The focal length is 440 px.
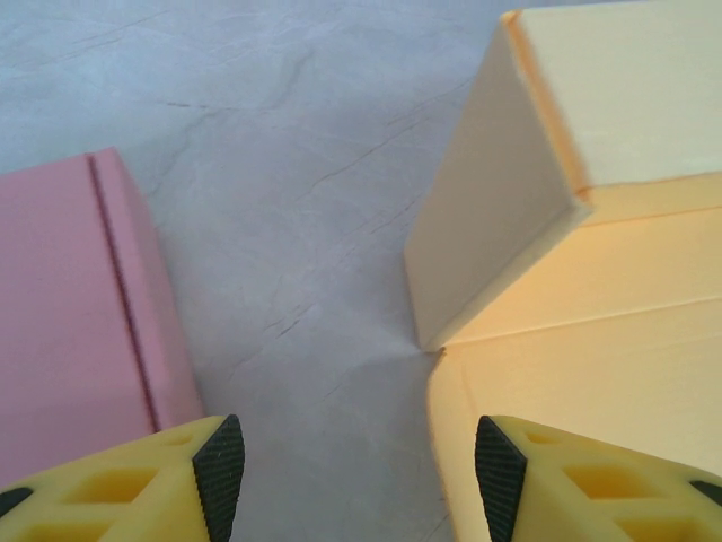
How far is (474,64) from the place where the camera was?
21.7cm

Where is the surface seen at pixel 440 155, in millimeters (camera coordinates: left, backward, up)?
(-38, -194, 51)

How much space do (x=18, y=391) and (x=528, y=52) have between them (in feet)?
0.44

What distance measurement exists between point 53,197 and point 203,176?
6.6 cm

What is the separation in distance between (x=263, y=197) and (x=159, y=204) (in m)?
0.04

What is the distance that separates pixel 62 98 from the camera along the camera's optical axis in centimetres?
19.4

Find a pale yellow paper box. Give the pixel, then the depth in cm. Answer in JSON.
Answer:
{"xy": [587, 339], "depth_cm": 16.3}

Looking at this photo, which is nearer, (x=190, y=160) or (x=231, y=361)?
(x=231, y=361)

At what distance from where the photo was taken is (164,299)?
13.7 centimetres

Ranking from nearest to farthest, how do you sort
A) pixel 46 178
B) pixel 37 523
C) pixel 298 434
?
pixel 37 523
pixel 46 178
pixel 298 434

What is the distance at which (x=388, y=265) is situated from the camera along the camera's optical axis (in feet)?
0.56

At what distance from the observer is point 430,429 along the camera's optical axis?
148 millimetres

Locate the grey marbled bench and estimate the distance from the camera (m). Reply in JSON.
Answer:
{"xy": [282, 169], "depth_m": 0.186}

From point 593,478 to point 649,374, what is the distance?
114mm

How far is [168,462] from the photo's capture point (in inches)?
2.73

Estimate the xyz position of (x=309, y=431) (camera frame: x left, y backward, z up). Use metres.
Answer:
(0.015, -0.146, -0.053)

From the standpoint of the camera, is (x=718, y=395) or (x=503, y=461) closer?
(x=503, y=461)

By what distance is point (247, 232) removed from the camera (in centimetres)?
17.3

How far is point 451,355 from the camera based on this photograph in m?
0.16
